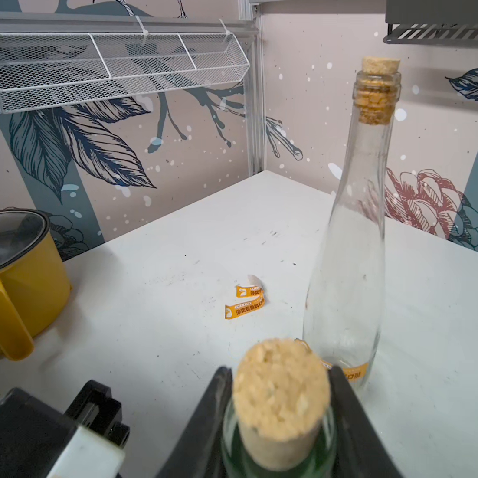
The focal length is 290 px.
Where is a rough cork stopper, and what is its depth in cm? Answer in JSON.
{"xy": [282, 386], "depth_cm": 6.7}
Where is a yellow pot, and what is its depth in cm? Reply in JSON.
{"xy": [27, 296], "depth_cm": 37.6}
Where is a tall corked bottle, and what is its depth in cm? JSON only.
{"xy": [346, 292], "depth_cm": 23.8}
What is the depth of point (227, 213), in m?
0.671
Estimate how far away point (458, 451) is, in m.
0.296
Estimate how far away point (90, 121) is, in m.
0.563
